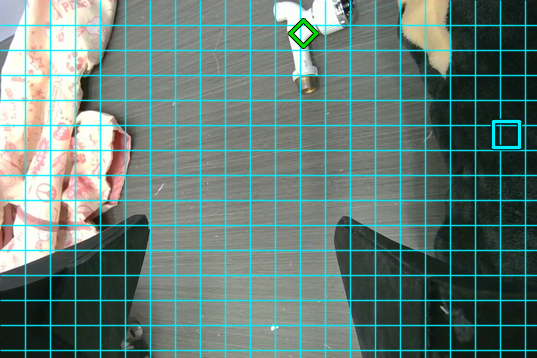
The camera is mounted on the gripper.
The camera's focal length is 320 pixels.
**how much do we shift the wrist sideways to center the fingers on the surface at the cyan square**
It's 14.8 cm right.

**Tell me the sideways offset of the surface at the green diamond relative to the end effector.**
About 6.7 cm right.

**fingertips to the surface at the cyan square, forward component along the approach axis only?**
About 5.1 cm along the axis.

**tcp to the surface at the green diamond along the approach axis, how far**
About 26.0 cm along the axis.

